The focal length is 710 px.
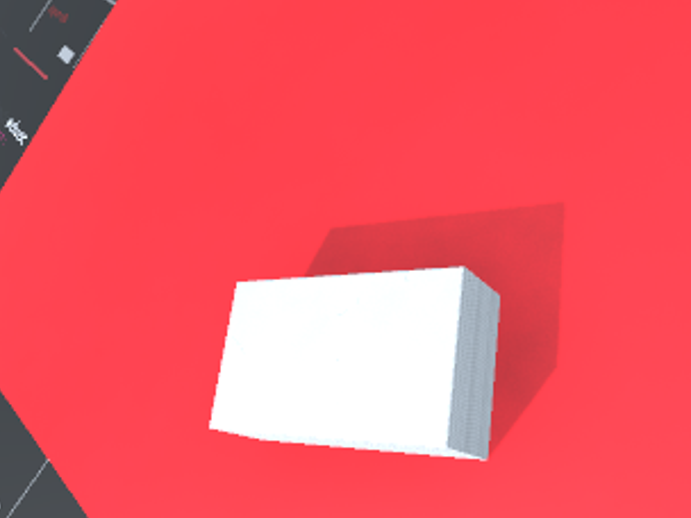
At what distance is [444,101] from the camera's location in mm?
264

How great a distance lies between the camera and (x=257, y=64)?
33.2 cm

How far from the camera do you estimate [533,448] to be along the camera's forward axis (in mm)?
201

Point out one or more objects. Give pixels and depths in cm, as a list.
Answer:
- block [362,362]: 20.9 cm

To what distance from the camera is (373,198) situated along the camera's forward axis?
266 millimetres

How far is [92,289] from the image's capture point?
1.124 ft

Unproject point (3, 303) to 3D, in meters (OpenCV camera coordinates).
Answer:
(-0.182, 0.024, 0.381)

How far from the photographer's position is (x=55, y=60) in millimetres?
443

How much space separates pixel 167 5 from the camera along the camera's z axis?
1.289ft

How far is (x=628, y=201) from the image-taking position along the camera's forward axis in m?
0.211
